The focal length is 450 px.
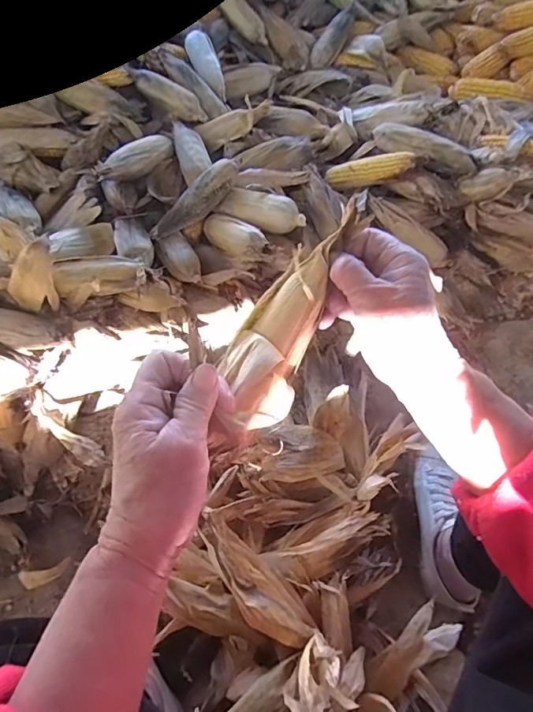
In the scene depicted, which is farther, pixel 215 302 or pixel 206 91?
pixel 206 91

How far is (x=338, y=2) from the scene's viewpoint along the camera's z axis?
1240mm

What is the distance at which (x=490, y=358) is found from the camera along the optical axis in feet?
2.68

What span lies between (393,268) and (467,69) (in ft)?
3.66

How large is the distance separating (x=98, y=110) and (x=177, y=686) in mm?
1043

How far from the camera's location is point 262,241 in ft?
2.36

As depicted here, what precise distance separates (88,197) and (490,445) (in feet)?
2.67

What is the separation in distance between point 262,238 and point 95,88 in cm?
53.6

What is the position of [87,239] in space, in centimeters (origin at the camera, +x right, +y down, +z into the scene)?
(-31.8, -20.6, 79.5)

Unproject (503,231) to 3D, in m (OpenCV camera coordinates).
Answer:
(0.414, -0.217, 0.784)

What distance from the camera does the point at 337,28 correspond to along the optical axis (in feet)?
3.80

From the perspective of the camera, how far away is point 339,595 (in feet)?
1.75

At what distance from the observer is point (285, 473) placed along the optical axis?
0.59m

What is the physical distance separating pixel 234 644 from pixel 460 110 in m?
1.00

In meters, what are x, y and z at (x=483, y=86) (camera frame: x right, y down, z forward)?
(0.497, -0.616, 1.027)

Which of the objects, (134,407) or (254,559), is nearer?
(134,407)

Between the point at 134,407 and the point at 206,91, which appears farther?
the point at 206,91

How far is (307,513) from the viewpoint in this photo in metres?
0.62

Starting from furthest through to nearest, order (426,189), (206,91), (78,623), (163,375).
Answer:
(206,91)
(426,189)
(163,375)
(78,623)

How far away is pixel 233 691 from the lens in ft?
1.72

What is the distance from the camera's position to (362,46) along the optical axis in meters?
1.12

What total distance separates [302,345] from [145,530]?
16.1cm

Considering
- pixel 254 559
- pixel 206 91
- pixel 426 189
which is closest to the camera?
pixel 254 559
